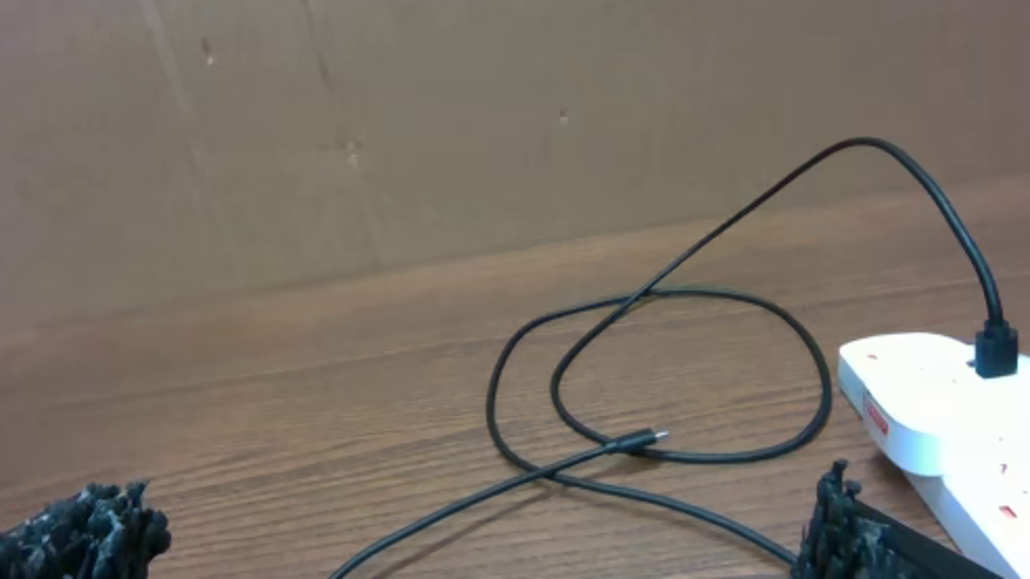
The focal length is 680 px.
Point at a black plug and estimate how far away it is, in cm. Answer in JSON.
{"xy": [997, 339], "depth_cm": 27.2}
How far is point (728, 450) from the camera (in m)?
0.351
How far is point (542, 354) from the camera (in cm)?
46.9
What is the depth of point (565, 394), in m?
0.425
